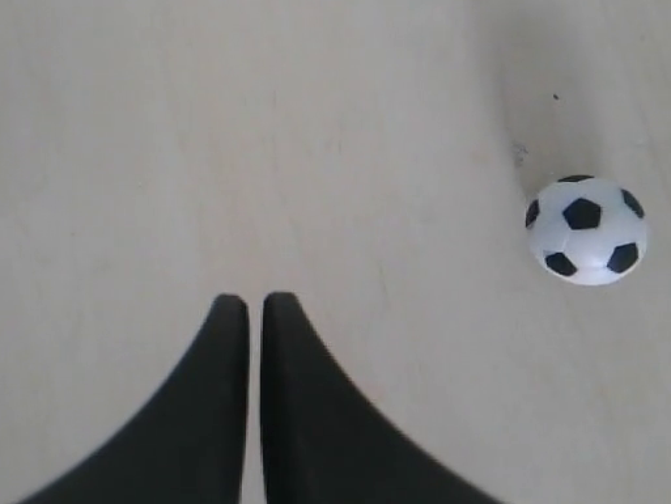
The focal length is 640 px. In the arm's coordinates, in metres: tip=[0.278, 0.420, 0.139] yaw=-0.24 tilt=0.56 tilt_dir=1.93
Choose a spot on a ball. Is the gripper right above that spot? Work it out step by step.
Ball: pixel (584, 221)
Where the gripper would land: (365, 286)
Gap right in the picture ≈ 0.070 m
Gap up in the picture ≈ 0.024 m
Picture right, in the arm's axes = (cos(yaw), sin(yaw)) = (cos(-0.24), sin(-0.24)) = (0.971, -0.238)
Picture up, in the arm's axes = (-sin(yaw), cos(yaw)) = (0.238, 0.971)
Move = gap right × picture right + gap up × picture up = 0.070 × (0.971, -0.238) + 0.024 × (0.238, 0.971) = (0.074, 0.007) m
Target = tip + move = (0.278, 0.420) + (0.074, 0.007) = (0.352, 0.427) m
Distance to move = √(0.074² + 0.007²) = 0.074 m
Lined up (within 0.02 m)? 0.074 ≥ 0.02, so no
